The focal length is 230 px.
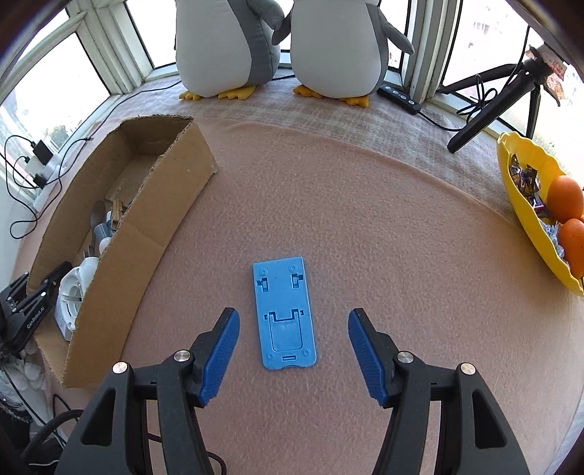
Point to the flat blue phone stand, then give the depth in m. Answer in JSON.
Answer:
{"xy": [285, 316], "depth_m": 0.149}

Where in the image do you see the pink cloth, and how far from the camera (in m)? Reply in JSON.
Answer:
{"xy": [365, 227], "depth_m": 0.174}

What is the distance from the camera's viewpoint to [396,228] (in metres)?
0.17

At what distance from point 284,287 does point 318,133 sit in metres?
0.17

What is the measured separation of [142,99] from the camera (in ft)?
1.13

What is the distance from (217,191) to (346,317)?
0.517ft

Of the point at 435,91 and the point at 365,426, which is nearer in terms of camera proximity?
the point at 365,426

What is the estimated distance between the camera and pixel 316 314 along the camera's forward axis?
0.15m

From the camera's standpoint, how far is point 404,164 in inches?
7.58

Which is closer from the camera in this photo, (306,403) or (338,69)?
(306,403)

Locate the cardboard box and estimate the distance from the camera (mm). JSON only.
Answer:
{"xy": [146, 234], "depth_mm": 148}

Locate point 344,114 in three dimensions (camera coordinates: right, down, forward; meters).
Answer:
(0.063, -0.171, 0.233)

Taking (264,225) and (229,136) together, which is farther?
(229,136)

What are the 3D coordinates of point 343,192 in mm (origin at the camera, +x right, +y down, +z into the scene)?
(43, -53, 187)

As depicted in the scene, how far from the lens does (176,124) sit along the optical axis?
166mm

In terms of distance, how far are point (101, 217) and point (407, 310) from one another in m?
0.33

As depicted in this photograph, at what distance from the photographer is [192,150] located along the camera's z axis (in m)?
0.16

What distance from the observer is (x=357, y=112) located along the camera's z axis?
23.4 cm

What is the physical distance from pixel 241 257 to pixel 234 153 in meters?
0.12

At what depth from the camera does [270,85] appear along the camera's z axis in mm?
279
